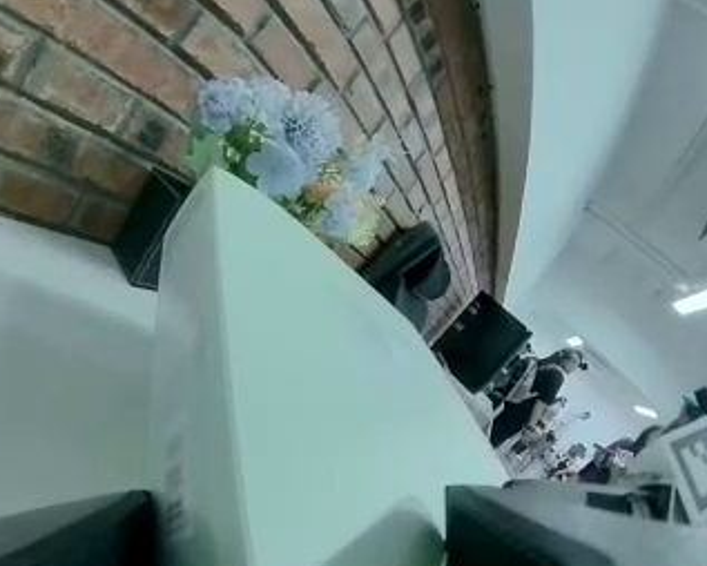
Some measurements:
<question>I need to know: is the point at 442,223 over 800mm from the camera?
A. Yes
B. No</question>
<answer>A. Yes</answer>
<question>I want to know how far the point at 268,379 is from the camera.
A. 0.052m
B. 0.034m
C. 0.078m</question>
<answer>C. 0.078m</answer>
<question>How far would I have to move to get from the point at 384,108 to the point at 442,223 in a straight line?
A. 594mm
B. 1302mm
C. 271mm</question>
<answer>A. 594mm</answer>
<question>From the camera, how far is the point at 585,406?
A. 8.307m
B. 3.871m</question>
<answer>B. 3.871m</answer>
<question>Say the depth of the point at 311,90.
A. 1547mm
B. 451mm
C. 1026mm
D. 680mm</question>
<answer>B. 451mm</answer>
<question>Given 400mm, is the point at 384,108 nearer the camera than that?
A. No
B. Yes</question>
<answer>A. No</answer>
